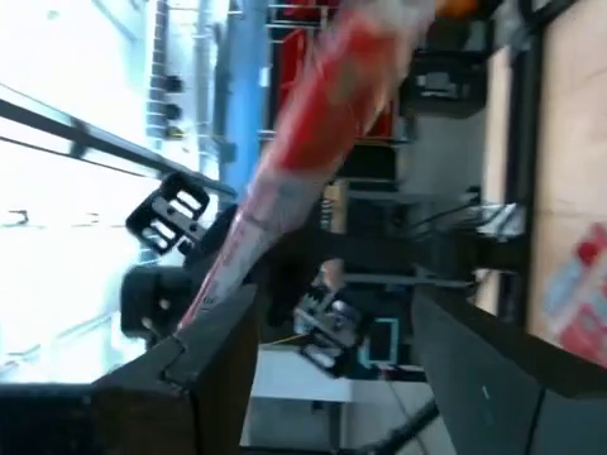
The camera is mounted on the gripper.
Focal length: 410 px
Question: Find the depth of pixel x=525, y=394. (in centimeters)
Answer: Roughly 6.2cm.

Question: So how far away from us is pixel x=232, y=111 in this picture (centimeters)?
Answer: Depth: 488.7cm.

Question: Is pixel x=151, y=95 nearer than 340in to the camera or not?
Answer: Yes.

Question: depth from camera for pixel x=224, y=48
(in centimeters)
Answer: Pixel x=224, y=48 sits about 483.5cm away.

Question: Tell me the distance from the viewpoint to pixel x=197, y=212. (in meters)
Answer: Roughly 0.302m from the viewpoint.

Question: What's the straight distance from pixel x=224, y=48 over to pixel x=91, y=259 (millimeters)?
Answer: My estimate is 2850mm.

